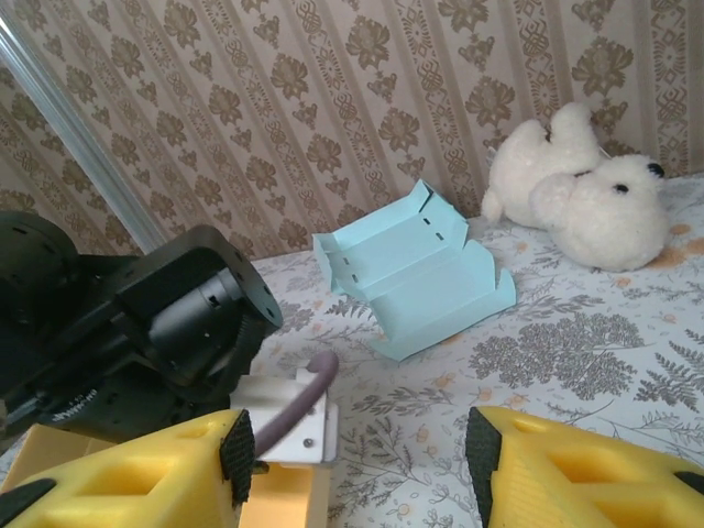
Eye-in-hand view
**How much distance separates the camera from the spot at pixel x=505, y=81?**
59.1 centimetres from the camera.

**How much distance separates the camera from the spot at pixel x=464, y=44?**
57.9 centimetres from the camera.

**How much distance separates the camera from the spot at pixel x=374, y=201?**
76.6 centimetres from the camera.

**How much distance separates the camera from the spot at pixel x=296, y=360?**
55.6 centimetres from the camera.

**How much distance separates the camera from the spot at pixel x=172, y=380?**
21.4 centimetres from the camera.

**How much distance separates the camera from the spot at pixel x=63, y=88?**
83.8 centimetres from the camera.

